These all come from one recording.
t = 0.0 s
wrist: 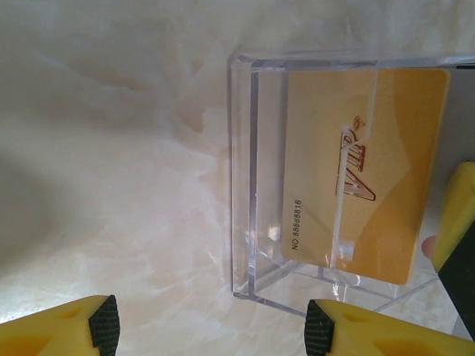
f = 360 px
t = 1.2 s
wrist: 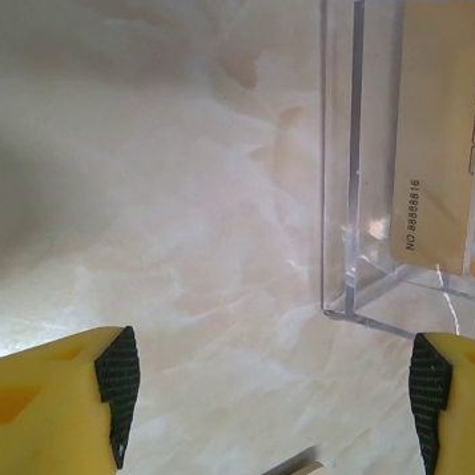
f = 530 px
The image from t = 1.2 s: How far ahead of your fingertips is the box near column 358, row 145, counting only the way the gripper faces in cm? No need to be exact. approx. 8 cm
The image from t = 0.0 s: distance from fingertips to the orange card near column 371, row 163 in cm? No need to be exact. approx. 9 cm
